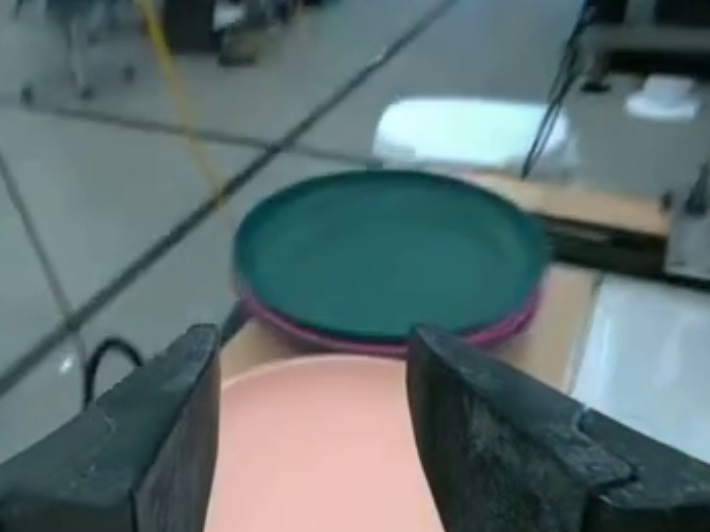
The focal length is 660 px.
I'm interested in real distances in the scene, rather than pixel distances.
How far would I have to move to get from the spot at pixel (41, 340) to the spot at pixel (492, 416) in a straight line? -> Around 212.0 centimetres
Checking: how far is the spot at pixel (205, 31) from my camera right now? -> Around 395.0 centimetres
i need the depth for the spot at pixel (530, 254) -> Around 44.0 centimetres
Estimate the camera's range to the spot at pixel (492, 416). -> Around 7.8 centimetres
What depth would a depth sensor at the camera report for the spot at pixel (506, 412)? -> Around 7.7 centimetres
Distance between the spot at pixel (565, 414) and the spot at pixel (530, 254) please -> Around 37.3 centimetres
Camera distance of the spot at pixel (471, 416)? -> Around 8.4 centimetres
